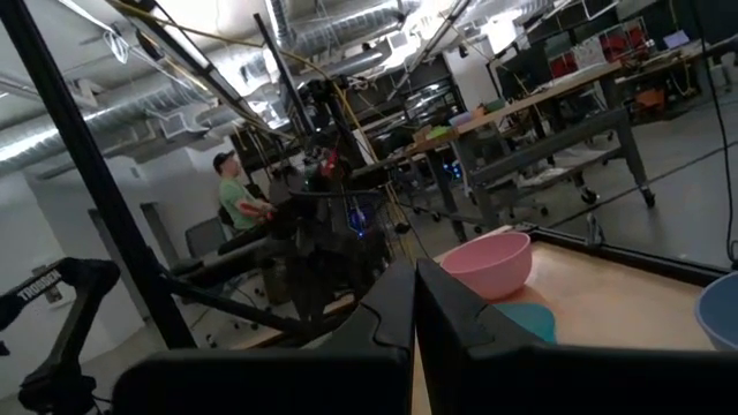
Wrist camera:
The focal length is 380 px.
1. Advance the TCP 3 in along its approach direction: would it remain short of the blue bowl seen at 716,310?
yes
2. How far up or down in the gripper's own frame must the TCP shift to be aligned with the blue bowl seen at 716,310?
12.2 cm down
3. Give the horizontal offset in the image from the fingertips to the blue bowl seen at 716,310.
26.1 cm to the right
